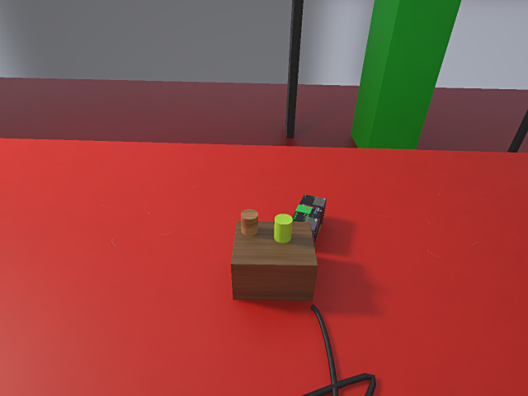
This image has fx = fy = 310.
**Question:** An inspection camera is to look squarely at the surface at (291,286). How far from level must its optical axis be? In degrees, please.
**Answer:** 0

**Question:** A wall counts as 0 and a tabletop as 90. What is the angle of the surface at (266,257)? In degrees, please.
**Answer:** 90

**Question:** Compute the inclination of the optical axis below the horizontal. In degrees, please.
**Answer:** 33

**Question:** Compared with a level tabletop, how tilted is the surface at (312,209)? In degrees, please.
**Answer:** 0

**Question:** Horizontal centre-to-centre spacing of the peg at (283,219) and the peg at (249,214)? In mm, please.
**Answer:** 36

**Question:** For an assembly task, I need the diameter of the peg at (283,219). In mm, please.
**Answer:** 18

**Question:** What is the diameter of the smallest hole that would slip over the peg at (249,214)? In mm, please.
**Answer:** 18

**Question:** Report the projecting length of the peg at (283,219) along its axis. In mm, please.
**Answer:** 23

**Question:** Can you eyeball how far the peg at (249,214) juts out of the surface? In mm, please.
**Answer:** 21

